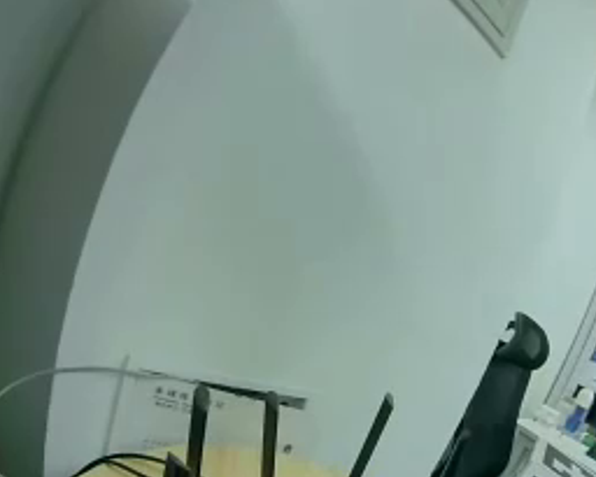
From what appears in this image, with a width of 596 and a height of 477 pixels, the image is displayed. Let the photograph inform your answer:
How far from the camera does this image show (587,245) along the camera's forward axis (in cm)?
136.7

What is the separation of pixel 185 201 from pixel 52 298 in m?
0.222

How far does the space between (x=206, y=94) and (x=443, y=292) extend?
56.9 cm

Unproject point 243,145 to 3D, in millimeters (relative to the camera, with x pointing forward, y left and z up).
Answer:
(513, 78, 131)

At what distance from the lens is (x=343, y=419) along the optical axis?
0.637 metres

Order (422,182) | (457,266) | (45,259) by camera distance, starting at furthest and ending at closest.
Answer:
(457,266), (422,182), (45,259)

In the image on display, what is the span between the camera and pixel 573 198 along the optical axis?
125.7 centimetres

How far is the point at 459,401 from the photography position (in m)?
0.782

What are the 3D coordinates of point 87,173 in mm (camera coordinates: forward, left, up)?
(445, 269, 91)

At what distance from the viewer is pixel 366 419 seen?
65.9 centimetres

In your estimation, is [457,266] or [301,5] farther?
[457,266]

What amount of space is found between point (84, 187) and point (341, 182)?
0.366m

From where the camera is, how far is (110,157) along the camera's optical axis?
0.452 meters

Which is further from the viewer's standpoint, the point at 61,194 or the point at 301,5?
the point at 301,5

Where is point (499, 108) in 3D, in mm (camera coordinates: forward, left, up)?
(692, -418, 304)

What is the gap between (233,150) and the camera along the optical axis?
0.509 m

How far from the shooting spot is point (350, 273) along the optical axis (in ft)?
1.976

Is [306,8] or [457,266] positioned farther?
[457,266]

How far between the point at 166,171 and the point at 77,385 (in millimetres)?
324

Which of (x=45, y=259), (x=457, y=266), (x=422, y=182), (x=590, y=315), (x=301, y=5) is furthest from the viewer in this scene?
(x=590, y=315)

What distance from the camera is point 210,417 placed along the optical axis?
0.507 metres

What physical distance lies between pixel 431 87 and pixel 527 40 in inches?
13.91

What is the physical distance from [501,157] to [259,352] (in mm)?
654
